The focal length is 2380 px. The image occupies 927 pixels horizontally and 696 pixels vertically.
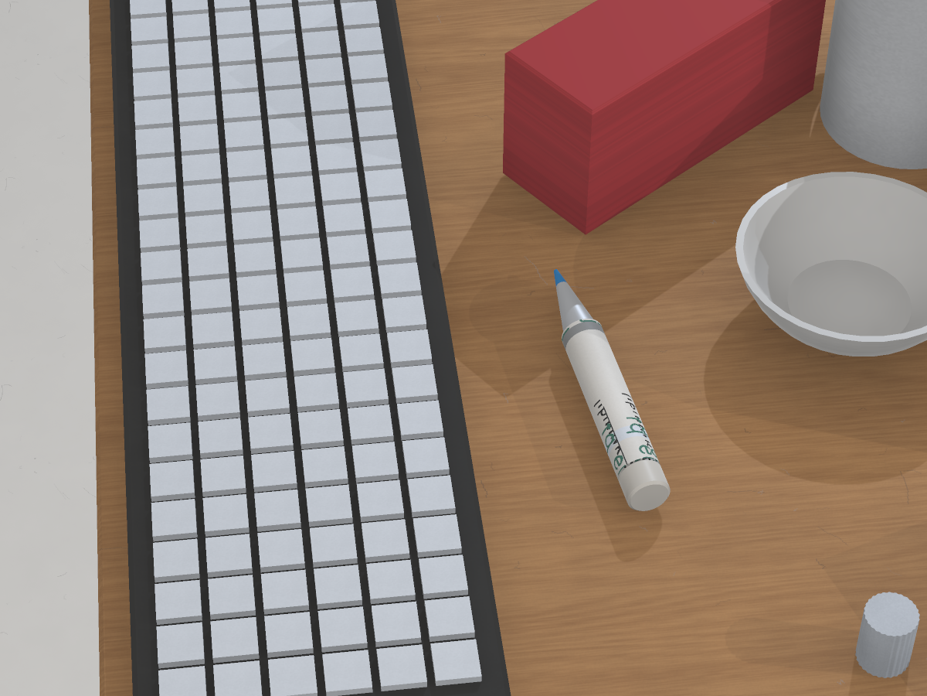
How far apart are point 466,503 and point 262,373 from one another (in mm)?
101

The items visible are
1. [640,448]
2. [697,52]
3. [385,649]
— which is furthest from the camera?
[697,52]

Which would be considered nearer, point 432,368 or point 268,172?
point 432,368

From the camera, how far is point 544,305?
970 mm

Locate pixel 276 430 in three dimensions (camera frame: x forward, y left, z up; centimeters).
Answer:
(90.0, 7.1, -3.1)

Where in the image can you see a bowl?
(840, 261)

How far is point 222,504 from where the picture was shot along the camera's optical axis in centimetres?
87.5

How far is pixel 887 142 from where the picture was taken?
3.343 feet

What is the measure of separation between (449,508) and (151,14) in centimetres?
32.0

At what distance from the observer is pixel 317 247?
96.9 cm

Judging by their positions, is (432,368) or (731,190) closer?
(432,368)

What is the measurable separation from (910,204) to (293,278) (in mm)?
254

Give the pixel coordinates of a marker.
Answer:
(610, 404)

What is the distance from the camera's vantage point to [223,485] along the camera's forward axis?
34.70 inches

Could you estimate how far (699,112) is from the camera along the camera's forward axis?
3.297 feet

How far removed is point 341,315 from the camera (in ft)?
3.092

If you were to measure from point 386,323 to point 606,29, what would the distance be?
0.158 m

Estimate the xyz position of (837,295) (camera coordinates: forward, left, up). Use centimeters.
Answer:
(96.9, -15.3, 2.2)

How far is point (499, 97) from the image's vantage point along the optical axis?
106.0 cm
